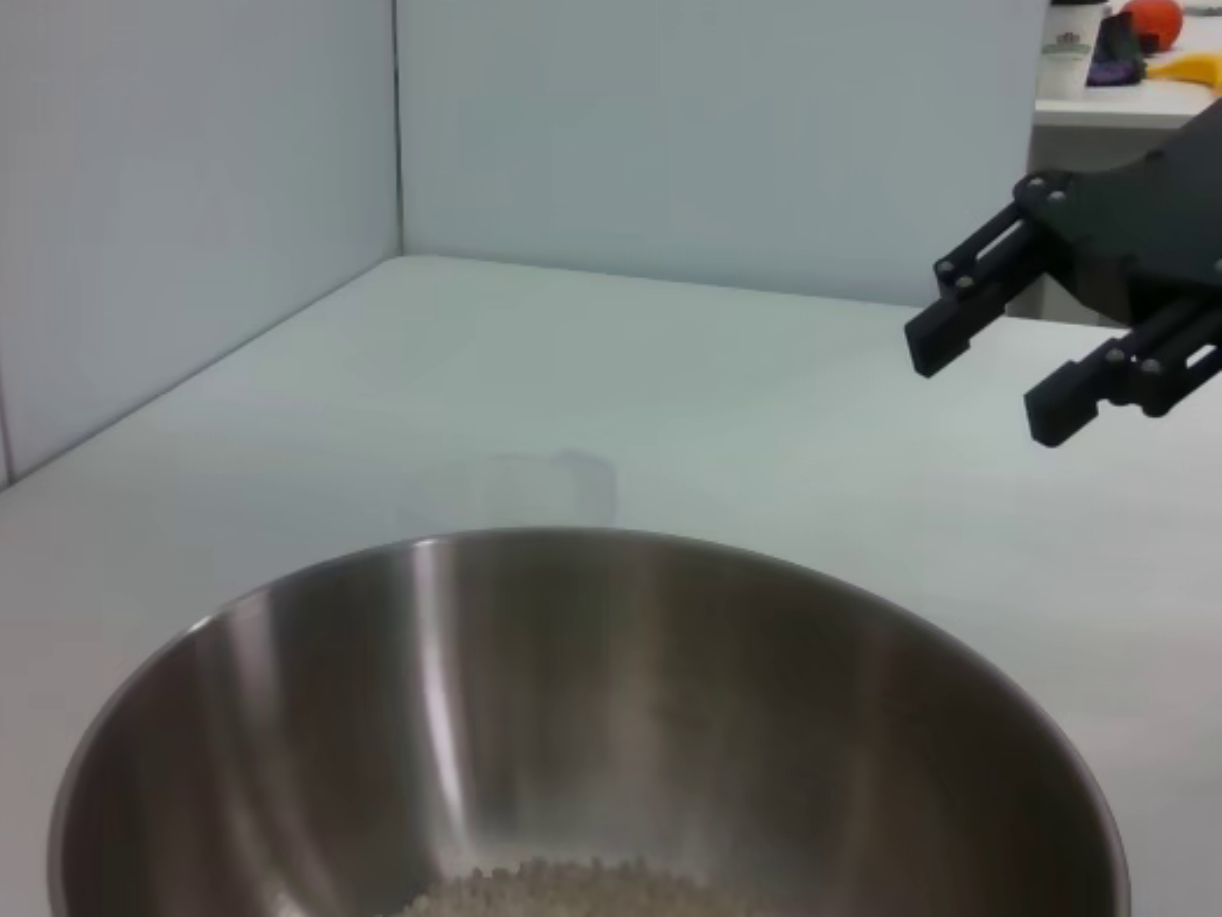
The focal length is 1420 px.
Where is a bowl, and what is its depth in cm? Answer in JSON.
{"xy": [399, 719], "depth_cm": 40.5}
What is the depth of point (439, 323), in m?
0.863
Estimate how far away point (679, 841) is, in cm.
40.2
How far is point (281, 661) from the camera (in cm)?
38.4
